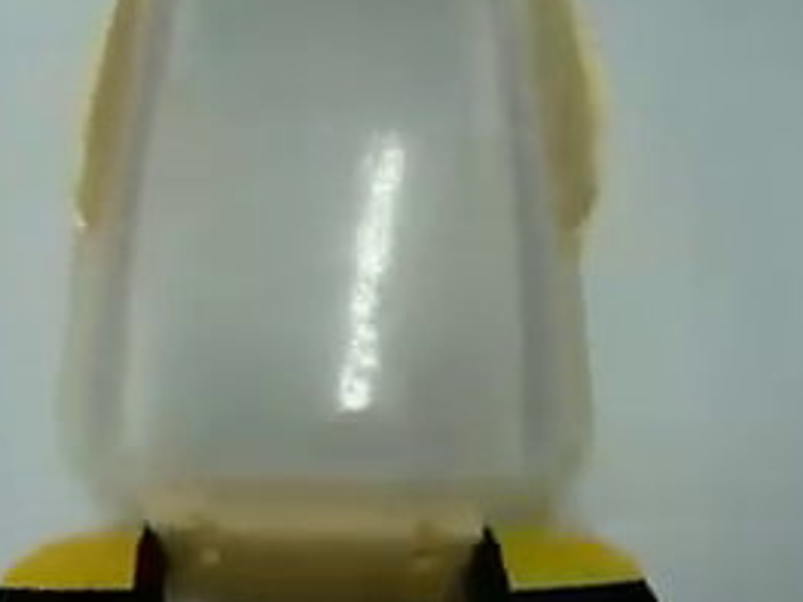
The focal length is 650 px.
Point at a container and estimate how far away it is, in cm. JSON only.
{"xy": [325, 362], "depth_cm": 13.7}
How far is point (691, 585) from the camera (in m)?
0.12
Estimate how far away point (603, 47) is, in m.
0.16
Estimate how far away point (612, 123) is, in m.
0.15
